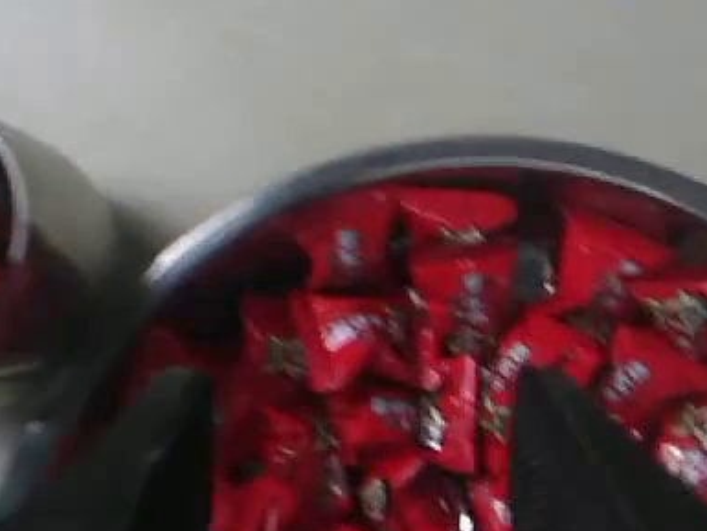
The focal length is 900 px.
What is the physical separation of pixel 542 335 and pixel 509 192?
37 mm

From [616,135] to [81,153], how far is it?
0.156 meters

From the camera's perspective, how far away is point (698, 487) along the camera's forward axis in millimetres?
221

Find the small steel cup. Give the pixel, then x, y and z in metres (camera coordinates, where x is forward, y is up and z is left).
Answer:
[61,212], at (0.206, 0.012, 0.066)

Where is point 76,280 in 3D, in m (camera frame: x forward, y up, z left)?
(0.215, -0.003, 0.065)

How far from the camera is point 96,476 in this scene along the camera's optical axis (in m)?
0.090

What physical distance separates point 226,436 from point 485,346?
2.77 inches

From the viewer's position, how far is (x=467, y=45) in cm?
26.4

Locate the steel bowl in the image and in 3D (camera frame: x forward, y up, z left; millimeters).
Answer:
[518,149], at (221, 29, -41)

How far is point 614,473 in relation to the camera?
9.0 cm

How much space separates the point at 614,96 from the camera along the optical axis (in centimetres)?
26.0

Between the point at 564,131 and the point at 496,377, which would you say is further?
the point at 564,131

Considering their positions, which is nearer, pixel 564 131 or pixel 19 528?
pixel 19 528

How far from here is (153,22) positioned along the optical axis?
0.888 ft

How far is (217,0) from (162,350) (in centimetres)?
11.0

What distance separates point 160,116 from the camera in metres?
0.266

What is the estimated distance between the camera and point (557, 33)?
26.4cm

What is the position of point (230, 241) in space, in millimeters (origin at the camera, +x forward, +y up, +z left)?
(223, 6, 30)

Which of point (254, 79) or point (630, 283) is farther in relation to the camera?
point (254, 79)
